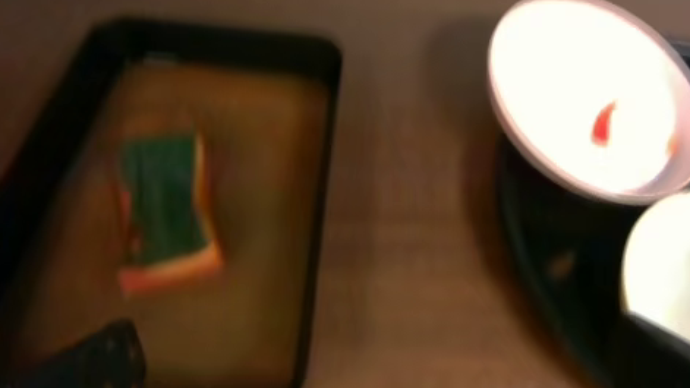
Q: Say whether the point at <491, 319> sits closer to the lens than the point at <301, 81> does. Yes or no?
A: Yes.
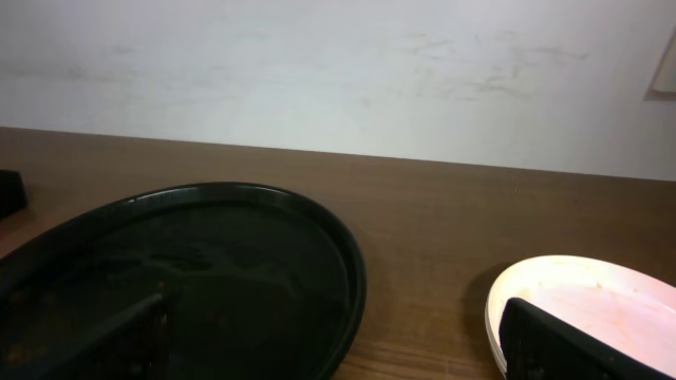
Q: Say whether the point at <317, 213> sits closer to the lens than the point at <468, 201> does. Yes or no?
A: Yes.
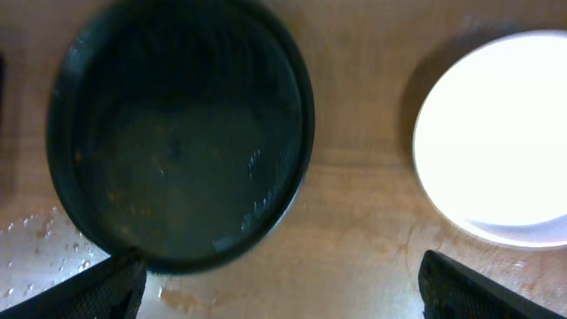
Q: Say whether the point at <438, 294> sits closer to the lens than the point at <535, 105> does. Yes or no?
A: Yes.
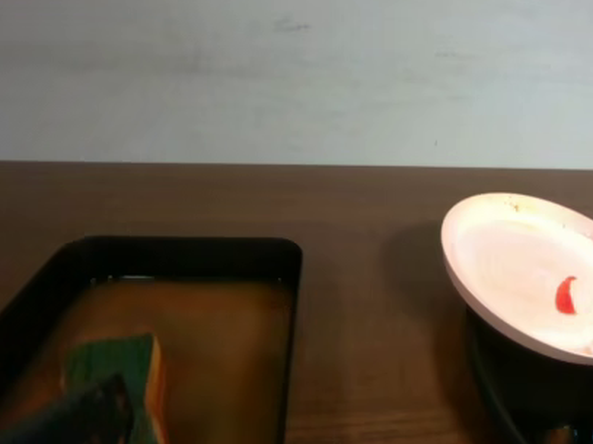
Q: Say whether the point at <185, 309> sits closer to the lens than the point at <265, 370> does. Yes or no?
A: No.
